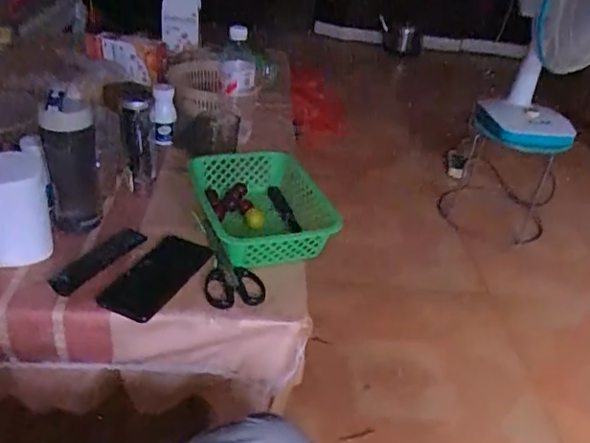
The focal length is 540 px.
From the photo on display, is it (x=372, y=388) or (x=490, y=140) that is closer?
(x=372, y=388)

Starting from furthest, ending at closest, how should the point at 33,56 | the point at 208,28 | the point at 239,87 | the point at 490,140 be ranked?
the point at 490,140, the point at 208,28, the point at 33,56, the point at 239,87

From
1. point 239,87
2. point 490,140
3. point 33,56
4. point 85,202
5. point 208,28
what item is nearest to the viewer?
point 85,202

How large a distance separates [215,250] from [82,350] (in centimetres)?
21.1

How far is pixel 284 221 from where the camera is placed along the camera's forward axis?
86.9cm

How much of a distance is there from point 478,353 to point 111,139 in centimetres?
87.1

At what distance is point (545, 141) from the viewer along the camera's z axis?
1.460 meters

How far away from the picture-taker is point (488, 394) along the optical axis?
3.635 feet

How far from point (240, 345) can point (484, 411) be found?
0.641 meters

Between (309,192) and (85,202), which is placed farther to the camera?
(309,192)

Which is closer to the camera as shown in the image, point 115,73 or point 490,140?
point 115,73

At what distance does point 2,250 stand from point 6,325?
101 millimetres

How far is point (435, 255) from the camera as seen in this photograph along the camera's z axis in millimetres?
1571

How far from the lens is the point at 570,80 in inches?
84.74

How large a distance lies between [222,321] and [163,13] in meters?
0.985

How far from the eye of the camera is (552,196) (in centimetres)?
170.0

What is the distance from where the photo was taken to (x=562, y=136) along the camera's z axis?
145.5 cm

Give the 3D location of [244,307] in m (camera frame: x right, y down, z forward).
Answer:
(-0.064, 0.109, 0.686)

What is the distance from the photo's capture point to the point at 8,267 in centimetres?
69.6

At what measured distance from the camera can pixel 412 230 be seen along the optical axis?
5.256 feet

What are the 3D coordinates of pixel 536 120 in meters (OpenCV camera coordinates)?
(0.659, -0.276, 1.483)

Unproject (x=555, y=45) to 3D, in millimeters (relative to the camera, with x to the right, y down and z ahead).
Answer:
(628, -423, 1309)

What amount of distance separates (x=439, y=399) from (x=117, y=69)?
3.233 feet
